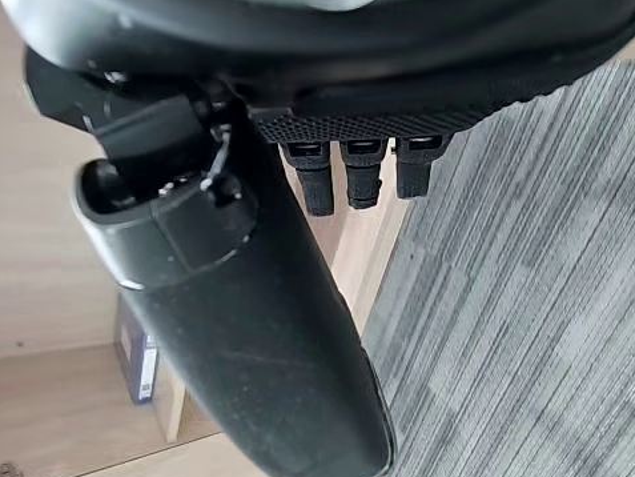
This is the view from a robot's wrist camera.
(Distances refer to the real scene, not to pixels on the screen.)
1. How much distance lies between the point at <312, 393> and the point at <119, 296>, point to point? Tell me briefly.
approx 0.926 m
2. How much further from the camera does the point at <157, 367> appear to be than the point at <312, 393>? Tell me briefly.
0.694 m behind.
3. Does the point at <357, 197> appear deeper in the image than the point at <509, 157>?
No
4. closest to cam between the point at <294, 380> and the point at <119, 296>? Tell me briefly.
The point at <294, 380> sits closer.
